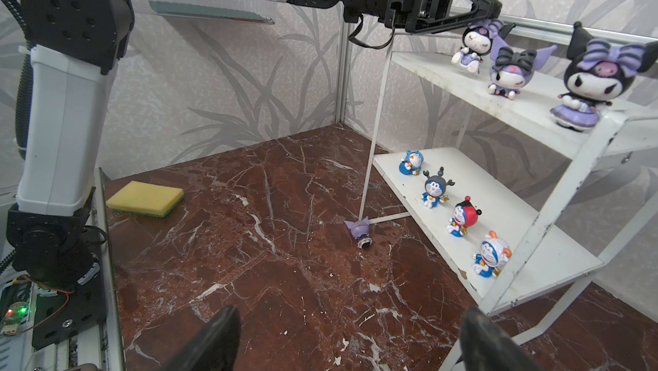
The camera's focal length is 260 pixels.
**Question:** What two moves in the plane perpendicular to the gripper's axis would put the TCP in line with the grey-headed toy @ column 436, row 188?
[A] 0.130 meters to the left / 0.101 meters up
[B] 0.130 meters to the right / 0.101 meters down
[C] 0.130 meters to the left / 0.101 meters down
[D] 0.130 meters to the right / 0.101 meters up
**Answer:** [B]

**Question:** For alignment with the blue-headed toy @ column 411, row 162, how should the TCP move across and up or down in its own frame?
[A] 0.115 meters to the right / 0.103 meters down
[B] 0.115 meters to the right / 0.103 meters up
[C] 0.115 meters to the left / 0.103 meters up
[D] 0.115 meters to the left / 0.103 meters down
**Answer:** [A]

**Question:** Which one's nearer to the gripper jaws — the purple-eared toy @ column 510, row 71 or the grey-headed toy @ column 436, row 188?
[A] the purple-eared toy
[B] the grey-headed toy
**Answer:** [A]

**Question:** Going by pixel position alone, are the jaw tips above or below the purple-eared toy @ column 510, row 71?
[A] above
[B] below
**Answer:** [B]

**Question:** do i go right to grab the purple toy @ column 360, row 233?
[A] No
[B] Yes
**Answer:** [B]

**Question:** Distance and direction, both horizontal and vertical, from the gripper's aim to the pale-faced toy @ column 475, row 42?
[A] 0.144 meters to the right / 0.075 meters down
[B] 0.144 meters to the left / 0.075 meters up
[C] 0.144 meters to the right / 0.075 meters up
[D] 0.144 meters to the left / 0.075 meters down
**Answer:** [C]

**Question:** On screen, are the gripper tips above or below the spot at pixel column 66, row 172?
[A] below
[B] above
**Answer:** [A]

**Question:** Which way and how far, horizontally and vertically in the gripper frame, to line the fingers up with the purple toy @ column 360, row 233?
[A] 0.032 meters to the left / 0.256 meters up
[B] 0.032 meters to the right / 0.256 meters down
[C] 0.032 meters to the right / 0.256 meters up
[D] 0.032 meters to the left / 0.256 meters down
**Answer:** [B]

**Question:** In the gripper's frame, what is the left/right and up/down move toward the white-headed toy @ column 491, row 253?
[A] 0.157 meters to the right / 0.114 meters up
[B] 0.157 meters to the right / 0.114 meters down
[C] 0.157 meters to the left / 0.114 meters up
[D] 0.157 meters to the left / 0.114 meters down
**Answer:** [B]

